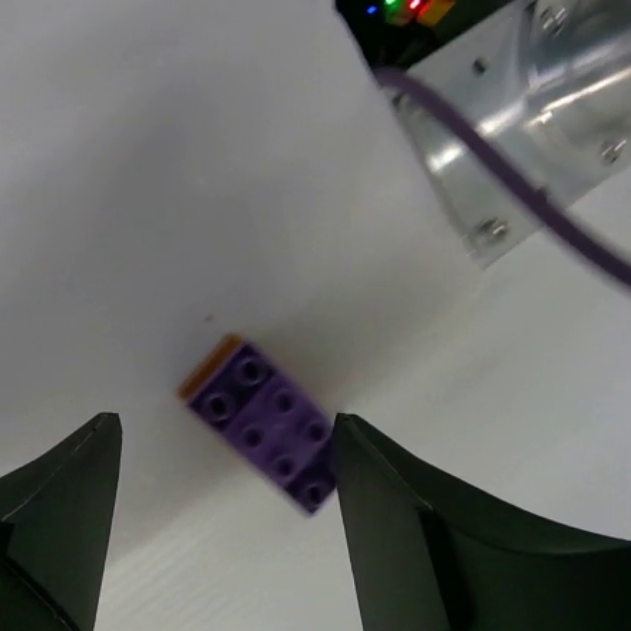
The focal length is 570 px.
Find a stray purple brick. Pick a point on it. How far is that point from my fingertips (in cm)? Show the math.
Where the fingertips would meet: pixel (225, 433), depth ≈ 14.9 cm
Stray purple brick: pixel (268, 428), depth ≈ 20.2 cm
Ahead = object depth - fingertip depth = 20.2 - 14.9 = 5.3 cm
Right of the fingertips ≈ 1.5 cm
Down from the fingertips ≈ 0.6 cm
Straight-line distance = sqrt(ahead^2 + right^2 + down^2) = sqrt(5.3^2 + 1.5^2 + 0.6^2) = 5.5 cm
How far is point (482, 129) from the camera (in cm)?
21.8
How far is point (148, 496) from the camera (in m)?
0.22
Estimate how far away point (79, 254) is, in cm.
20.5
